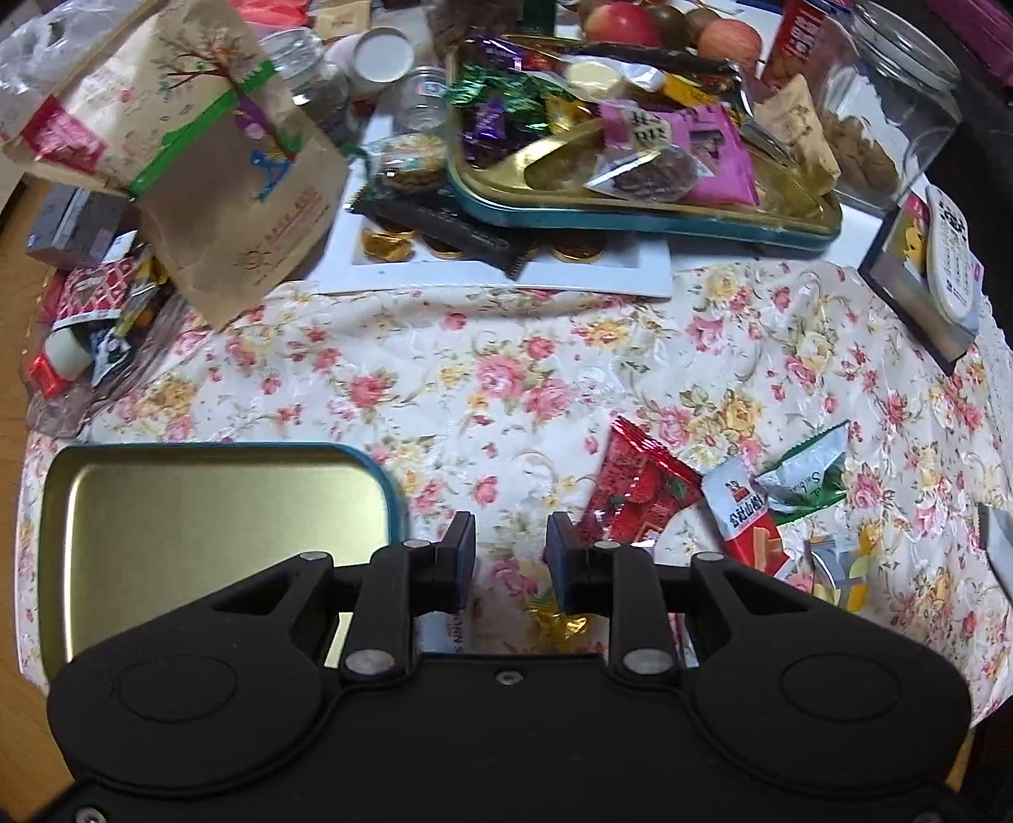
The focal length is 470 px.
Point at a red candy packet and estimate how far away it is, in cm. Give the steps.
Location: (641, 487)
Edge pixels: (597, 477), (685, 508)
Span in pixels = √((685 − 597)² + (508 − 477)²) = 93 px
Physical span ≈ 4.8 cm
Depth = focal length × physical span / span in pixels = 470 × 4.8 / 93 = 24.3 cm
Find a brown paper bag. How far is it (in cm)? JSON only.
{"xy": [174, 113], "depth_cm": 18.9}
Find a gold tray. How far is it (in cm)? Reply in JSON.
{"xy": [145, 530], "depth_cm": 24.8}
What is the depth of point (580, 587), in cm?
9.8
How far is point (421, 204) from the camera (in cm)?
28.8
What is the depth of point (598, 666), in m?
0.06
